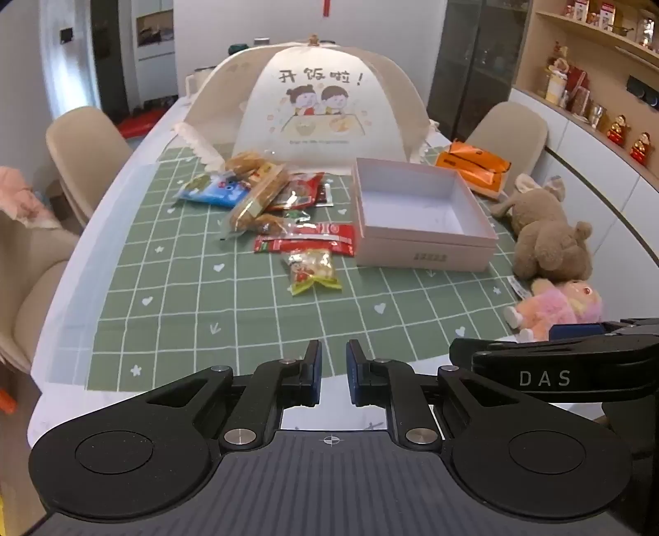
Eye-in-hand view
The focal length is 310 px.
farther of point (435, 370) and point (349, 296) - point (349, 296)
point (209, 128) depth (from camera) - 73 centimetres
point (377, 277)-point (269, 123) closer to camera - point (377, 277)
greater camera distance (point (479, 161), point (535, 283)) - point (479, 161)
